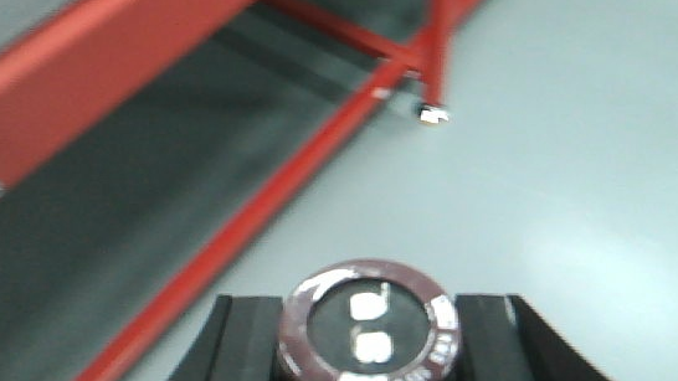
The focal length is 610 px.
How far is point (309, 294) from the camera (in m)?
0.116
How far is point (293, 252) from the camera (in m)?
1.322
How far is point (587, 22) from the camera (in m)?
1.703
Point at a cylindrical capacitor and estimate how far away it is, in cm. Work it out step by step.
Location: (369, 329)
Opposite edges: (283, 375), (450, 375)
Apparent span = 450 - 283 = 167 px
Actual span ~ 2.9 cm
Depth = focal length * actual span / apparent span = 610 * 2.9 / 167 = 10.6 cm
